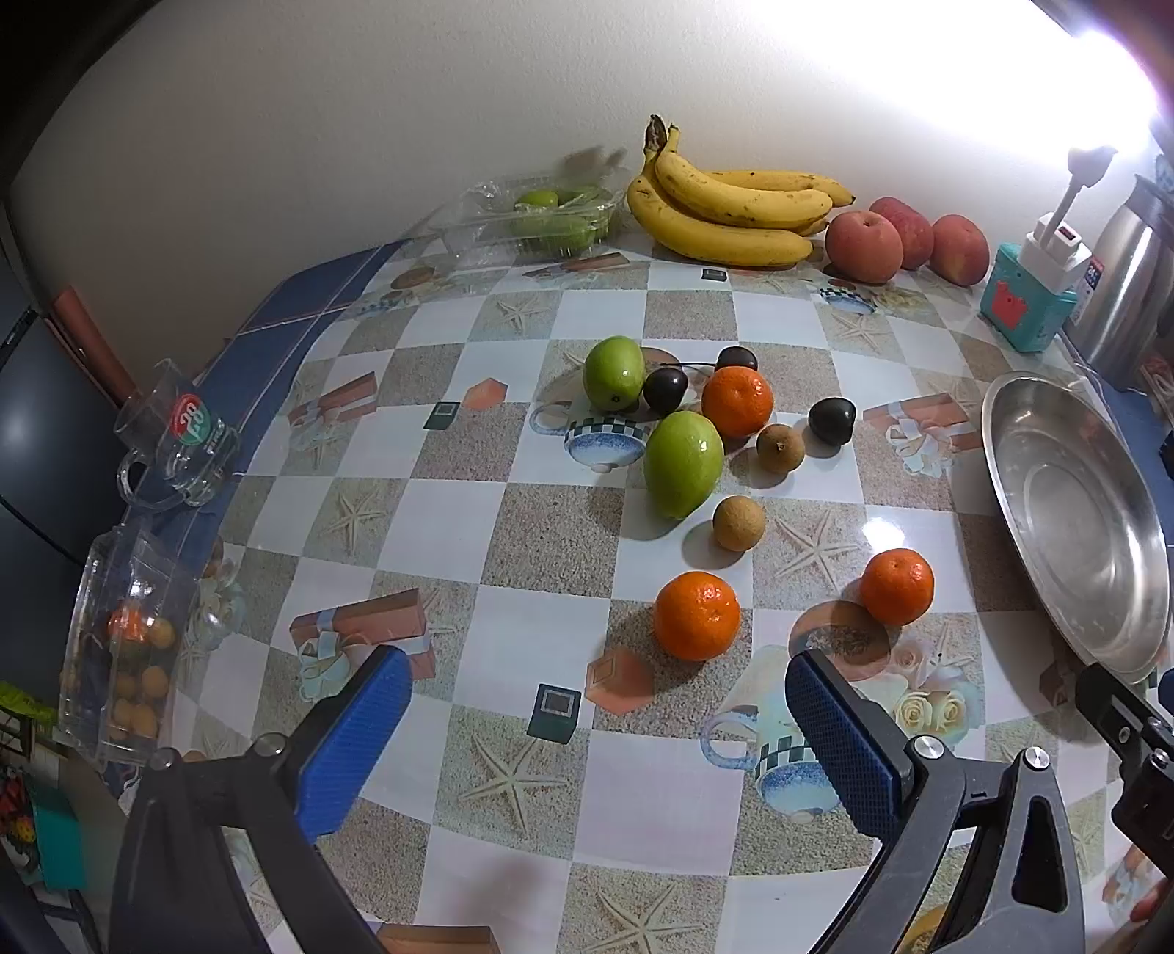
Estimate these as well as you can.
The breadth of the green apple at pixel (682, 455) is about 3.7 cm.
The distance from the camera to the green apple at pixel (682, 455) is 20.6 cm.
